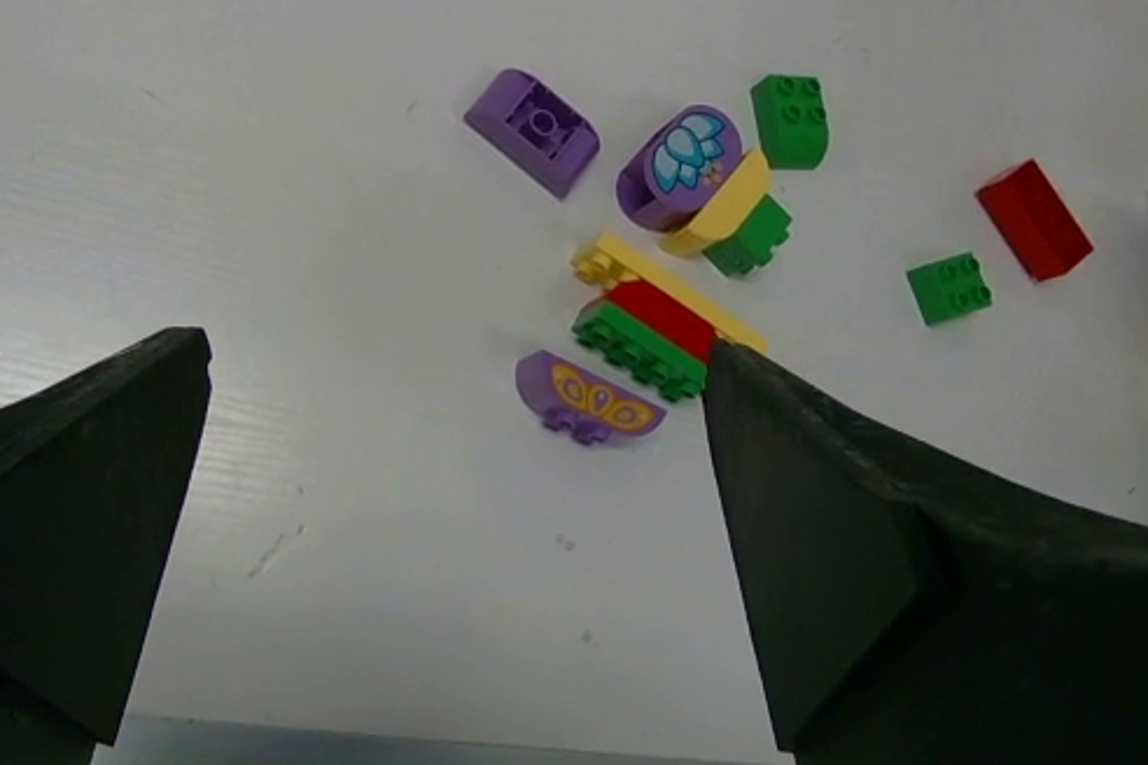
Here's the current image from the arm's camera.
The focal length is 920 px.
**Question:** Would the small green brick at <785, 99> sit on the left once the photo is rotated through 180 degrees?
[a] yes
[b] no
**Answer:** [a]

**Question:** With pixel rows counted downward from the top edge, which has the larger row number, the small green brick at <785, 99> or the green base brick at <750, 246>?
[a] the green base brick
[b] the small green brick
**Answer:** [a]

